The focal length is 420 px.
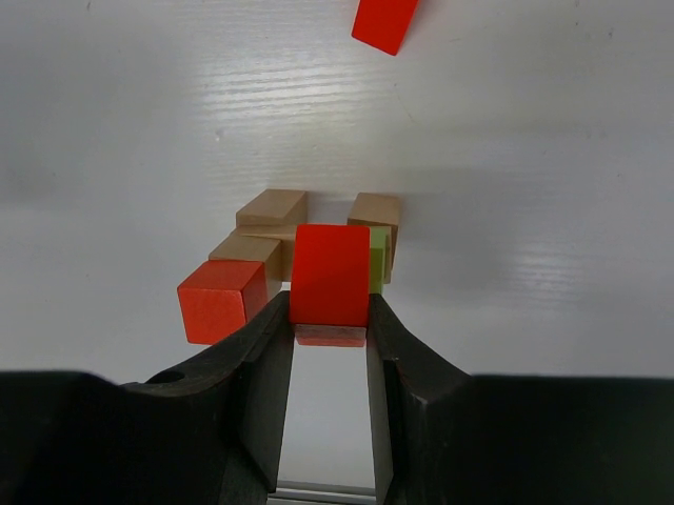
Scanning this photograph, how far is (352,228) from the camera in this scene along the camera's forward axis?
0.139m

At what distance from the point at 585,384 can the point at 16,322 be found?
0.393 meters

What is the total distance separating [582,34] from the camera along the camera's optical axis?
0.195m

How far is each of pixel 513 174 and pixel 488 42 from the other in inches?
2.68

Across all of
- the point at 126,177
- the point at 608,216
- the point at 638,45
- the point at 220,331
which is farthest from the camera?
the point at 126,177

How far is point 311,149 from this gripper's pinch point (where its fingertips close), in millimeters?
114

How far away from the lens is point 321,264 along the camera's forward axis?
0.440ft

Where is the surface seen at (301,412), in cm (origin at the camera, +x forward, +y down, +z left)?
(30.7, 12.2, 3.3)

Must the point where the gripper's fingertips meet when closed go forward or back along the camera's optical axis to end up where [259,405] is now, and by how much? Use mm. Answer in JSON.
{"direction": "back", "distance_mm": 64}

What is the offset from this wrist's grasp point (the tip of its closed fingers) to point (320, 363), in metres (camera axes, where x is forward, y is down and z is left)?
(0.139, 0.060, 0.012)

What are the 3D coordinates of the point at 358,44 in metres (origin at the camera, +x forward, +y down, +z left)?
(0.211, -0.105, -0.006)

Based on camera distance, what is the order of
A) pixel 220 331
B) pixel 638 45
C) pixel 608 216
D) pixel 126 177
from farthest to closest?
1. pixel 126 177
2. pixel 608 216
3. pixel 638 45
4. pixel 220 331

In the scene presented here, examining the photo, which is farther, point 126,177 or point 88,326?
point 88,326

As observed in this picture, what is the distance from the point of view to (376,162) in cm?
23.1

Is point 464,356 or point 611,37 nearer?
point 611,37

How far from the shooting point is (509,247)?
23.9 cm

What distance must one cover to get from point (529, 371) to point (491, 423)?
268 mm

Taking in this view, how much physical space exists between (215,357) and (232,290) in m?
0.060

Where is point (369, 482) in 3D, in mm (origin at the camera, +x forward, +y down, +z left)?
(325, 185, -18)

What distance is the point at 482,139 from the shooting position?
219 mm

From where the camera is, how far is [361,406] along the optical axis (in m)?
0.297

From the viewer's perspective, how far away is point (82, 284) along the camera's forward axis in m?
0.291

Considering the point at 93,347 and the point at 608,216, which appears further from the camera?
the point at 93,347

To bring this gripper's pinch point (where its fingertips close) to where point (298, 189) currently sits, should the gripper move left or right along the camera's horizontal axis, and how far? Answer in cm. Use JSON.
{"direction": "left", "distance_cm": 2.2}

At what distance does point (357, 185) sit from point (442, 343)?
117mm

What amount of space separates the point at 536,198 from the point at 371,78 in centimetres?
11.1

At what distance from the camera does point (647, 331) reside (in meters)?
0.246
